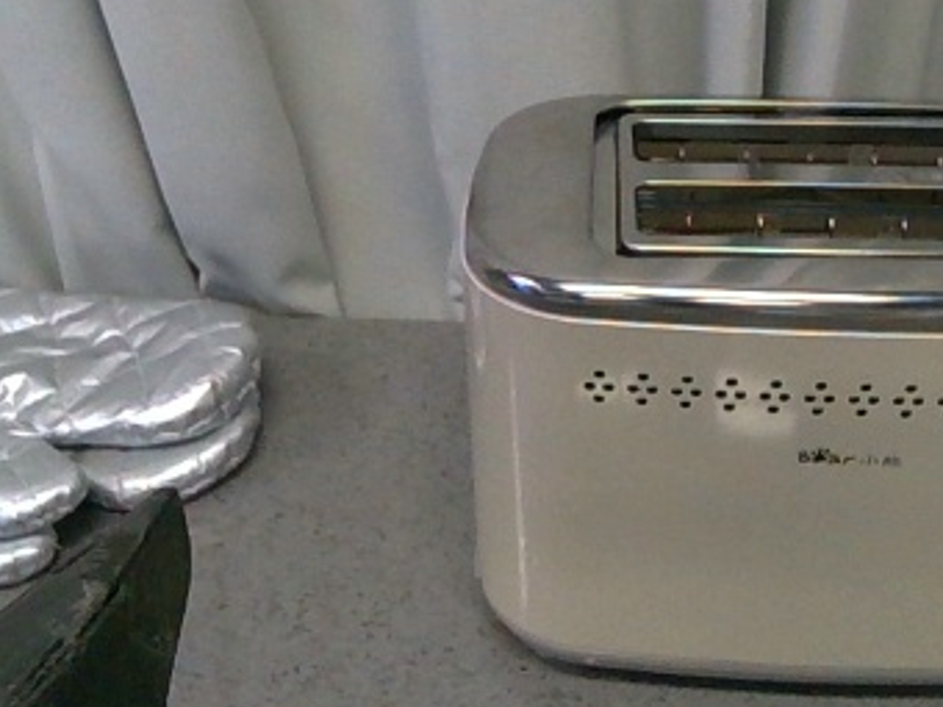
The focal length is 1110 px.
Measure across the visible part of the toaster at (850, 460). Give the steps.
Real span ~ 21.9 cm
Edges: (844, 683), (861, 107)
Span in the image = sqrt((861 - 844)**2 + (683 - 107)**2) = 576 px
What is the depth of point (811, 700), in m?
0.414
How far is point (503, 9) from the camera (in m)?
0.528
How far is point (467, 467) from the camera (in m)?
0.529
